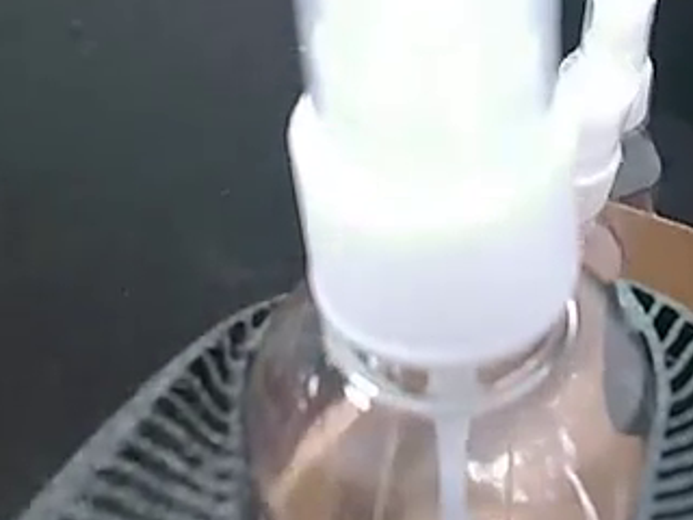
Of the upright spray-topped bottle at (x=427, y=185) and the spot at pixel (x=5, y=139), nearest the camera position is the upright spray-topped bottle at (x=427, y=185).
From the lens, the spot at pixel (x=174, y=185) is about 39.5cm away.
The scene depth at the spot at pixel (x=48, y=436) is 32.1cm.
The distance from the camera to the spot at pixel (x=373, y=111) comes out to 7.8cm.
The spot at pixel (x=61, y=352) lies at roughly 34.2cm from the camera.
Of the two, the spot at pixel (x=683, y=159) and the spot at pixel (x=395, y=248), the one nearest the camera is the spot at pixel (x=395, y=248).
